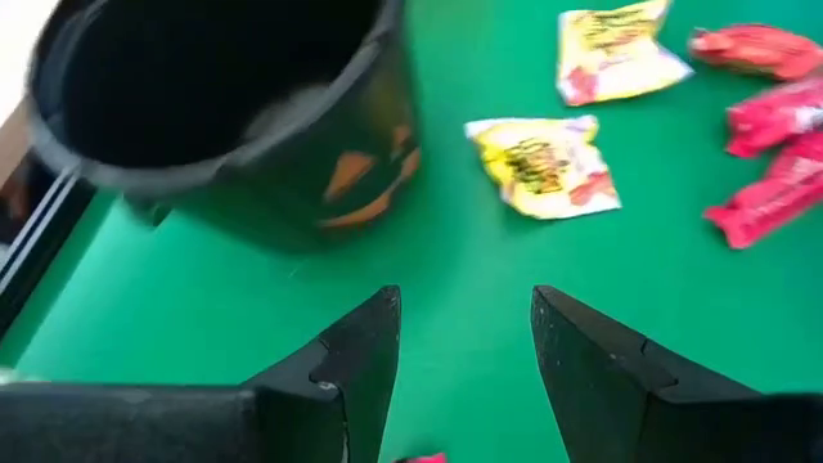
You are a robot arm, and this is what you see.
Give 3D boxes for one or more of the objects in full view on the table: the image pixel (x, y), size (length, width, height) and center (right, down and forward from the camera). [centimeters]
yellow candy packet: [543, 169], [7.9, 6.6, 2.1], [8.0, -4.0, 25.5] cm

